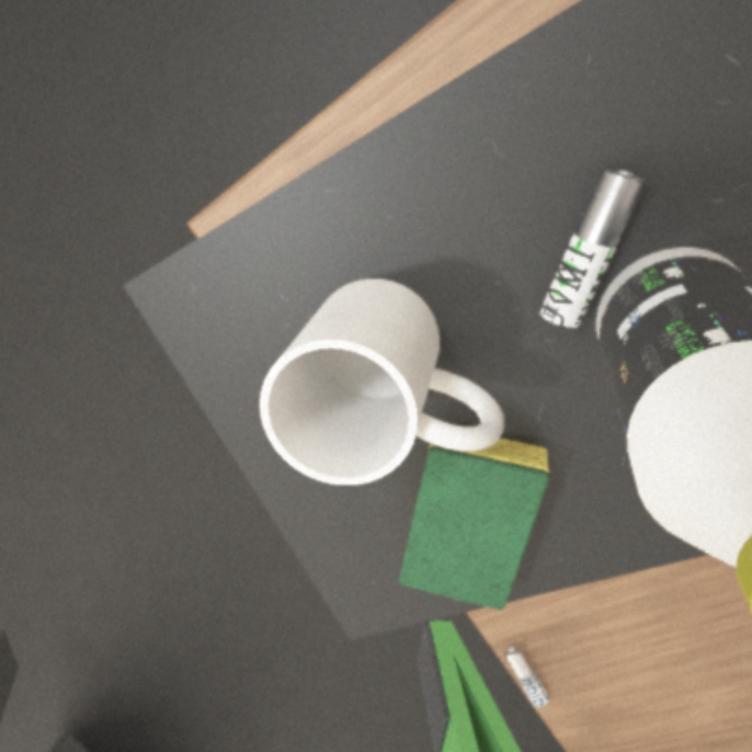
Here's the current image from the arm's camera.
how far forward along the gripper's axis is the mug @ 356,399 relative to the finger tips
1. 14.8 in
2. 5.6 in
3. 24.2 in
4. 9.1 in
4
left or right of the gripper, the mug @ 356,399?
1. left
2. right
2
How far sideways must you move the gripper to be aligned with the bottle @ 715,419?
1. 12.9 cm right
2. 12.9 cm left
1
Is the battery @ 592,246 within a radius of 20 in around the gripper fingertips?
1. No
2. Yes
2
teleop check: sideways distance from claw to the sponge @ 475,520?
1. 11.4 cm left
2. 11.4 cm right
2
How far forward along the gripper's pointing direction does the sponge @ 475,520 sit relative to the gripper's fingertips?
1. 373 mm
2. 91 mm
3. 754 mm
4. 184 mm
4
